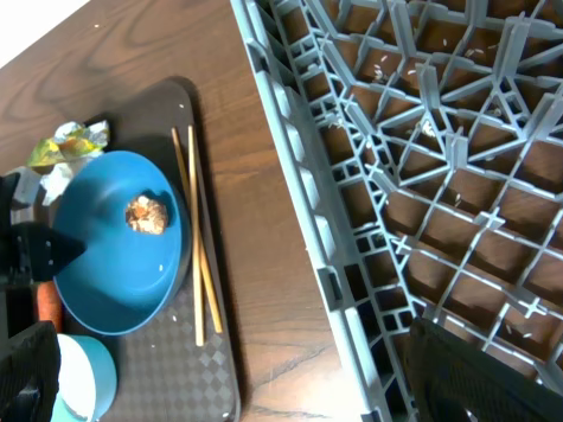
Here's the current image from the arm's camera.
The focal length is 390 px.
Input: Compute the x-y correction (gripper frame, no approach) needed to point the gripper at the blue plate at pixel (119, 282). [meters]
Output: Left 0.148 m / down 0.209 m
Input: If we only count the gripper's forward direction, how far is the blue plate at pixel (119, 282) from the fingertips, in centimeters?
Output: 32.7 cm
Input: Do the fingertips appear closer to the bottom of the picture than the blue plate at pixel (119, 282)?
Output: Yes
